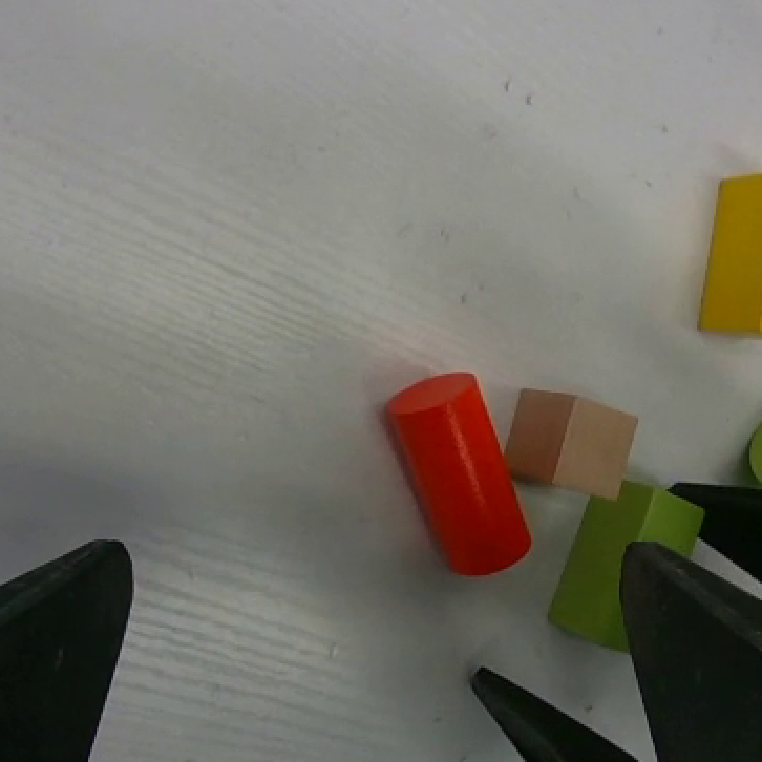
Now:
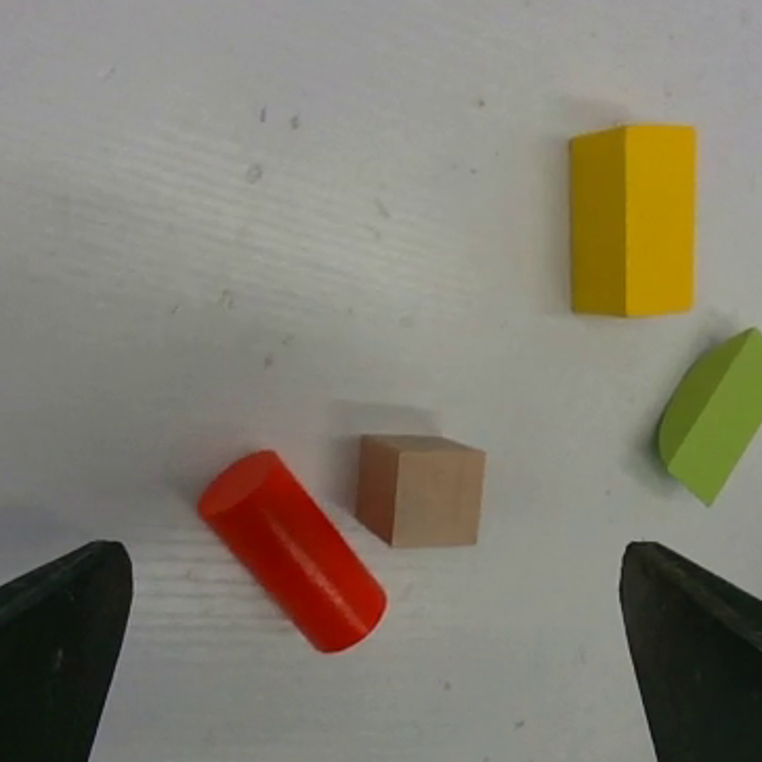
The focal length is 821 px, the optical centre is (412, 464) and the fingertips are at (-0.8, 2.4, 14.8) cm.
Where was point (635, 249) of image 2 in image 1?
out of view
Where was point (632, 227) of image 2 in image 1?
out of view
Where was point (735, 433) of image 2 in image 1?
out of view
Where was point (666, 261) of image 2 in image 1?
out of view
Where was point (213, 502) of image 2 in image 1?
[404, 404]
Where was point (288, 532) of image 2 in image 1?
[467, 446]
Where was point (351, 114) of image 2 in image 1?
[570, 106]
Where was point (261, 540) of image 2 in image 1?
[438, 451]
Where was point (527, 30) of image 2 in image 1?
[707, 81]
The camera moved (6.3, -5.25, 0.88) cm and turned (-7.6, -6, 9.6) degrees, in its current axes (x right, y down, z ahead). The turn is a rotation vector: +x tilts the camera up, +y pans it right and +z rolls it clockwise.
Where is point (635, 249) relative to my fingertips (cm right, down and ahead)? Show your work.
Match in image 1: out of view, so can't triangulate
Estimated depth ≈ 21.8 cm
Right of the camera = (x − centre x) × depth ÷ focal length = (635 − 412) × 21.8 ÷ 821 = 5.9 cm
Down from the camera = (y − centre y) × depth ÷ focal length = (249 − 464) × 21.8 ÷ 821 = -5.7 cm
Offset = (right, down, depth) − fingertips = (5.9, -5.7, 21.8) − (-0.8, 2.4, 14.8) = (6.7, -8.1, 7.0) cm
Between the fingers? no
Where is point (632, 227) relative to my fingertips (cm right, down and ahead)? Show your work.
Match in image 1: out of view, so can't triangulate
Estimated depth ≈ 21.7 cm
Right of the camera = (x − centre x) × depth ÷ focal length = (632 − 412) × 21.7 ÷ 821 = 5.8 cm
Down from the camera = (y − centre y) × depth ÷ focal length = (227 − 464) × 21.7 ÷ 821 = -6.3 cm
Offset = (right, down, depth) − fingertips = (5.8, -6.3, 21.7) − (-0.8, 2.4, 14.8) = (6.6, -8.7, 6.9) cm
Between the fingers? no
